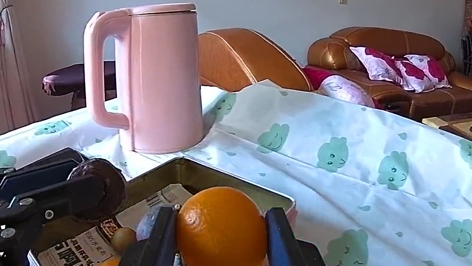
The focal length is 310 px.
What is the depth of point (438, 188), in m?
0.33
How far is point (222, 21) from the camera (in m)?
2.41
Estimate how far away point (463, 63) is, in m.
3.03
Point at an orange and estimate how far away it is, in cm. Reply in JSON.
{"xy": [219, 227], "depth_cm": 10.9}
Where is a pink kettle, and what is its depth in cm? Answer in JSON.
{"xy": [160, 117], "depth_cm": 44.4}
